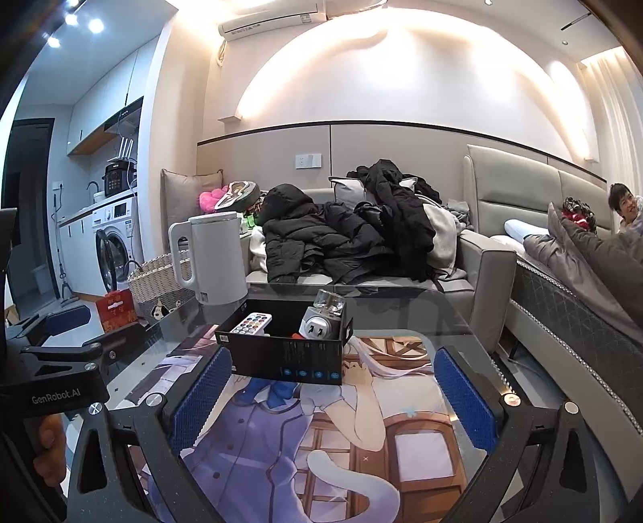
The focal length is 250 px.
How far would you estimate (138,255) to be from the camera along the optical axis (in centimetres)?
118.8

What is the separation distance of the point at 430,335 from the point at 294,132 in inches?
59.36

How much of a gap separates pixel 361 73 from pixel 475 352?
178.4 cm

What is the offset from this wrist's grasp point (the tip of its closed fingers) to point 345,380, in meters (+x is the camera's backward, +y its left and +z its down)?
(-0.188, -0.017, 0.103)

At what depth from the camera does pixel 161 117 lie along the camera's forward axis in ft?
3.335

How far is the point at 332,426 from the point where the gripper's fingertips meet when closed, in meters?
0.170

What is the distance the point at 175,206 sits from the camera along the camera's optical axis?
1.233m

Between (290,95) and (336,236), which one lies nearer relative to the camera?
(336,236)

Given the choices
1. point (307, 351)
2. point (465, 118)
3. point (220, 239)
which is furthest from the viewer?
point (465, 118)

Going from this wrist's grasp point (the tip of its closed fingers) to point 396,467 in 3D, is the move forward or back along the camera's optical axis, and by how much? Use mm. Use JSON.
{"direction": "forward", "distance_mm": 53}

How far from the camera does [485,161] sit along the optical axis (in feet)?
3.902

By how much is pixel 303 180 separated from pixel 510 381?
1.573 m

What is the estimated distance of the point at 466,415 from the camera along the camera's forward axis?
7.2cm

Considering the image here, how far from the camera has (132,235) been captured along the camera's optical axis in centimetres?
113.1

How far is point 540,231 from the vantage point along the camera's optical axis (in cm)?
98.1

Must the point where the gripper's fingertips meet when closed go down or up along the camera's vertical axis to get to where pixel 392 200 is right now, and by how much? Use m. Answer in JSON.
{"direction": "up", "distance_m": 0.350}

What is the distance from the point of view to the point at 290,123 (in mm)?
1406

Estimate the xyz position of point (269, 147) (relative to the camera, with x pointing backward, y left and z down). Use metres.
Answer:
(-1.447, 0.426, -0.876)

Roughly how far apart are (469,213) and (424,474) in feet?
4.728

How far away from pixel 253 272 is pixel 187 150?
1.145 metres

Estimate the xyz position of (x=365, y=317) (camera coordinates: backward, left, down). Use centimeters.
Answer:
(-50.3, -6.7, 8.1)

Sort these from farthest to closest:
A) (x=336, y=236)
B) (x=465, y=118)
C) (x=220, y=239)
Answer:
(x=465, y=118) → (x=336, y=236) → (x=220, y=239)

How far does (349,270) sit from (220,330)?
2.187 feet

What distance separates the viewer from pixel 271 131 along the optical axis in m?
1.416

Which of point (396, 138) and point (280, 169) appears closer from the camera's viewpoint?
point (396, 138)

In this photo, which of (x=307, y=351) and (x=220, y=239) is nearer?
(x=307, y=351)

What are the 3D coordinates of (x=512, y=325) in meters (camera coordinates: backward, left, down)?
(-0.901, -0.826, 0.215)
